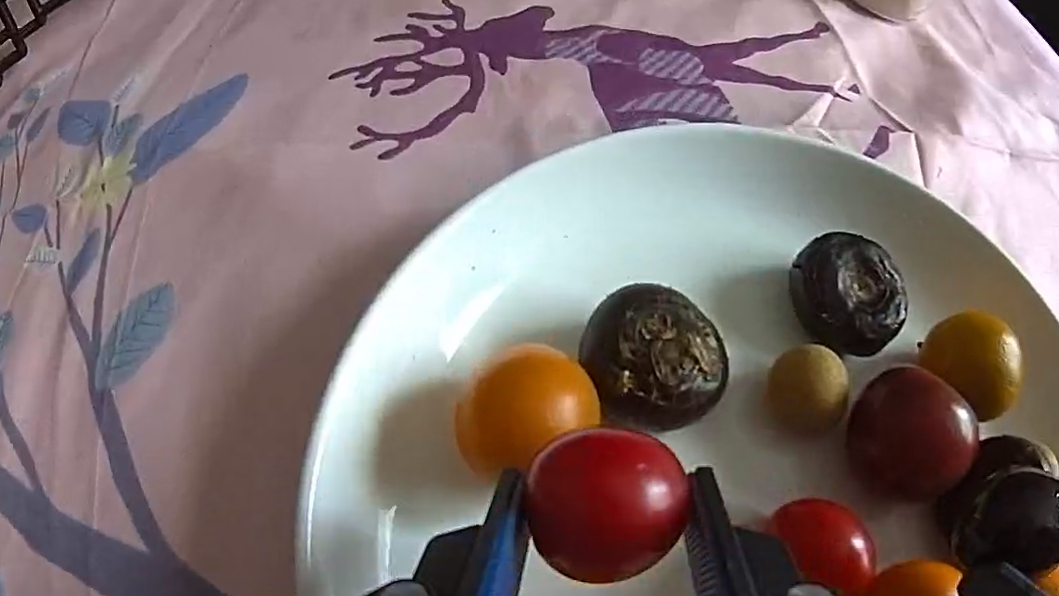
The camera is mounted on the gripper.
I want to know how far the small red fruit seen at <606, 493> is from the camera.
about 105 mm
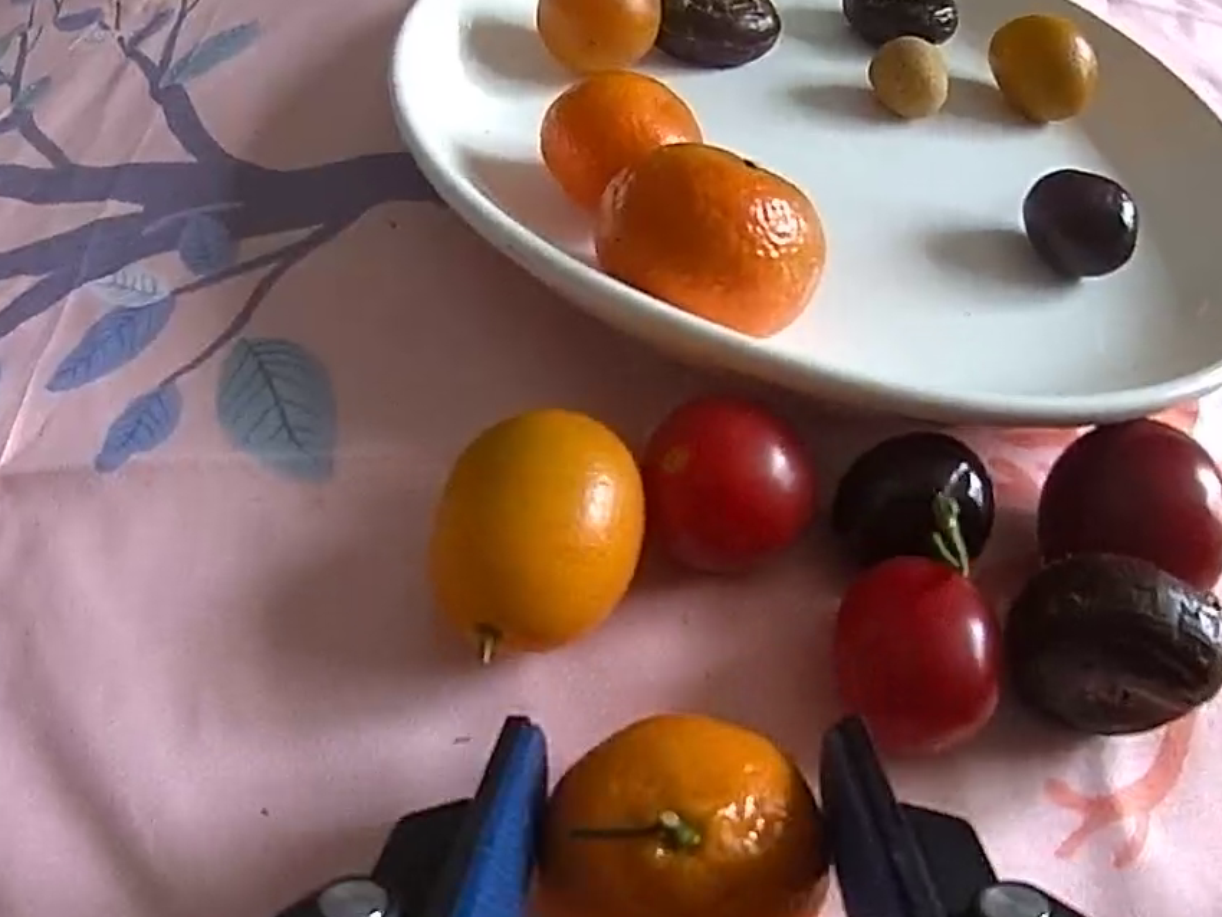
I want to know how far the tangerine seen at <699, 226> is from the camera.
about 153 mm
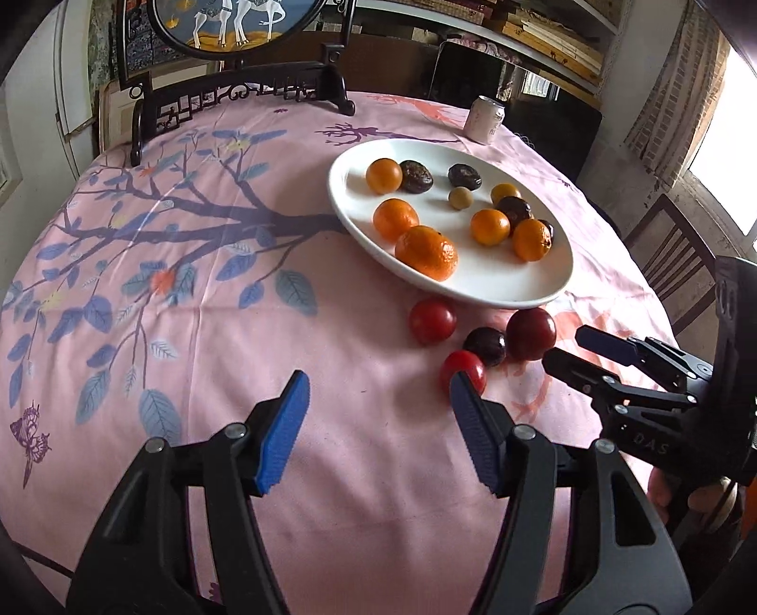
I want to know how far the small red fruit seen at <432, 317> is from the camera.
about 181 mm
